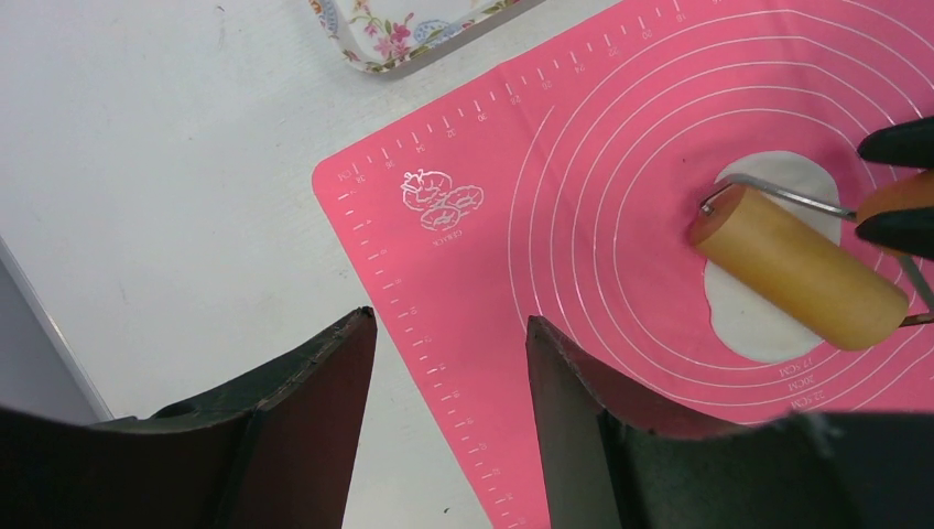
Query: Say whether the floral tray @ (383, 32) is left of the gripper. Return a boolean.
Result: True
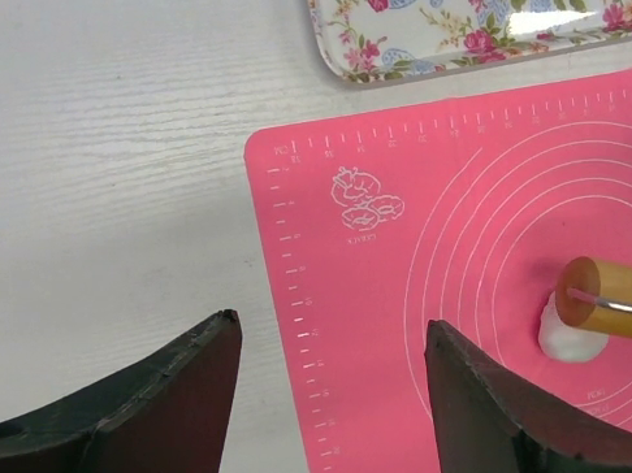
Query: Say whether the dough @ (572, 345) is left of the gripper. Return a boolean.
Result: False
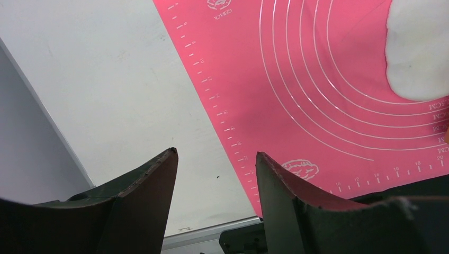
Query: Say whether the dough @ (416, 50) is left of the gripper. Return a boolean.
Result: False
